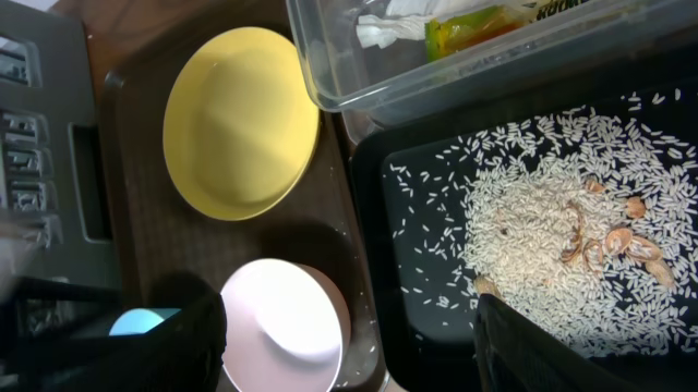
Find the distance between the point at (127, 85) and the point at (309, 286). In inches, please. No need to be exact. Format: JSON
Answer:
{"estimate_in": 13}
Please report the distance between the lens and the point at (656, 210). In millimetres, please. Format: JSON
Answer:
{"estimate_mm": 221}
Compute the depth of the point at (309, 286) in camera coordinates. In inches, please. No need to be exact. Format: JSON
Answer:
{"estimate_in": 12}
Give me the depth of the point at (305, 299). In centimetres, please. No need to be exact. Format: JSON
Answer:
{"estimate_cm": 32}
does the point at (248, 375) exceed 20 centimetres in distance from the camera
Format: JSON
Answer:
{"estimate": true}
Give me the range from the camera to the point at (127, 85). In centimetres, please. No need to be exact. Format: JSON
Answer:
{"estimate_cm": 43}
